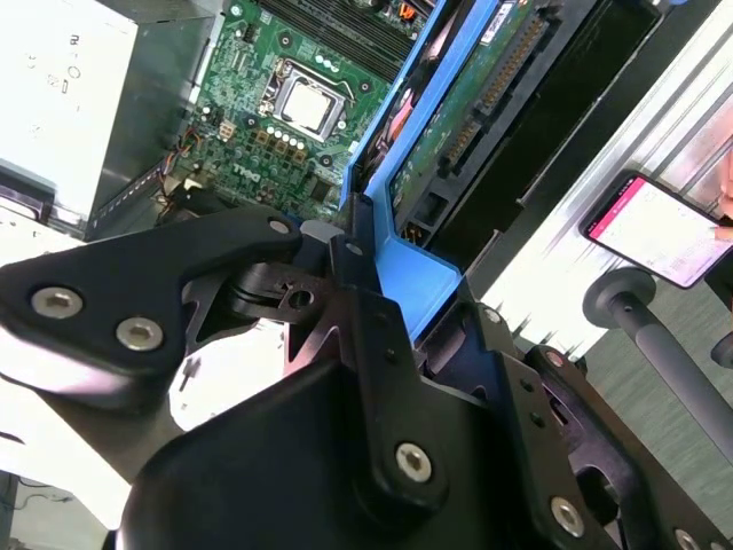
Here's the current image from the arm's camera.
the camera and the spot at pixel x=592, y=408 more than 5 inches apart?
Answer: no
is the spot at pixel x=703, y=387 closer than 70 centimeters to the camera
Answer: yes
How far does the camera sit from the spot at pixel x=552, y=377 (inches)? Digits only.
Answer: 4.5
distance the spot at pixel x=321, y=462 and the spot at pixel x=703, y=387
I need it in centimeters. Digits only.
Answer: 51.7
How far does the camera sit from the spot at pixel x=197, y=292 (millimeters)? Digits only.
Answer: 92
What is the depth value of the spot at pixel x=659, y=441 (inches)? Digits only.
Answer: 74.9
